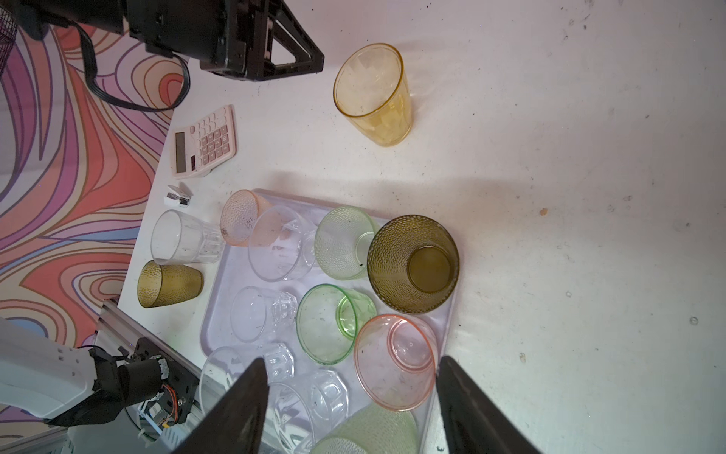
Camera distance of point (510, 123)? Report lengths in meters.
0.287
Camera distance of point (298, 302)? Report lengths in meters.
0.371
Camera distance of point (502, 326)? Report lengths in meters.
0.255
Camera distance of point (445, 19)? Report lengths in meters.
0.348
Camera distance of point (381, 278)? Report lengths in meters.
0.238
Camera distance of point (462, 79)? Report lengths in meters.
0.322
